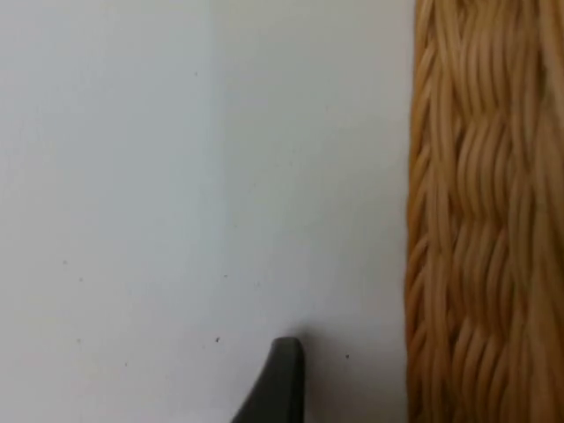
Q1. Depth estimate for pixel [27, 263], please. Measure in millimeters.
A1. Roughly 108 millimeters

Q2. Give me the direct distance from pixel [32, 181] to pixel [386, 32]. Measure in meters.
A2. Roughly 0.084 meters

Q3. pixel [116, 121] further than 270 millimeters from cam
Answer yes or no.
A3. No

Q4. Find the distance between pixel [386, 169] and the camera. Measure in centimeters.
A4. Roughly 12.7 centimeters

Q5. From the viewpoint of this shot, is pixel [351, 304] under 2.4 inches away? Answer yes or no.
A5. No

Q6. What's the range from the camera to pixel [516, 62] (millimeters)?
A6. Roughly 100 millimeters

